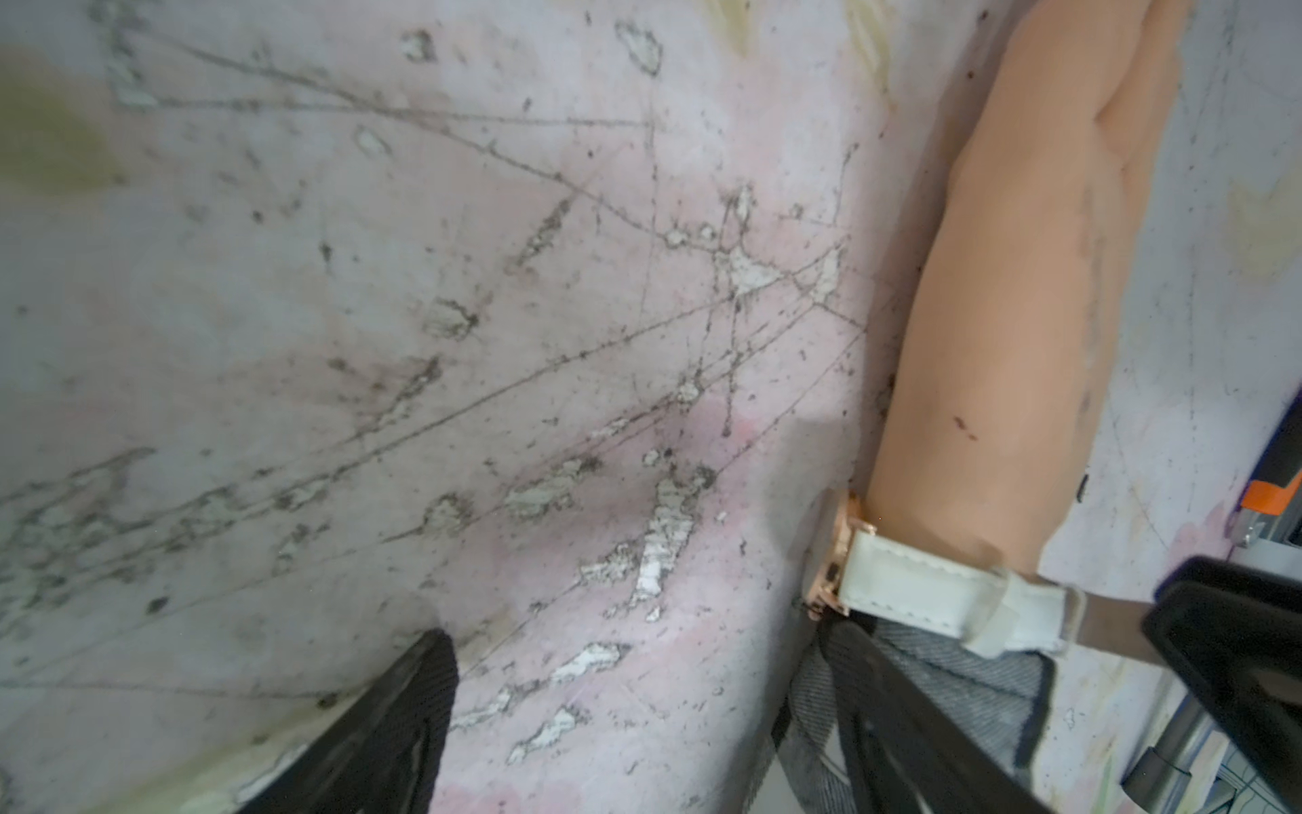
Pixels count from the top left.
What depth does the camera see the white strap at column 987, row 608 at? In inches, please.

4.3 inches

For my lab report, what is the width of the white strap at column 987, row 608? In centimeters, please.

1.7 centimeters

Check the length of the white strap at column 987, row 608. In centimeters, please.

6.2 centimeters

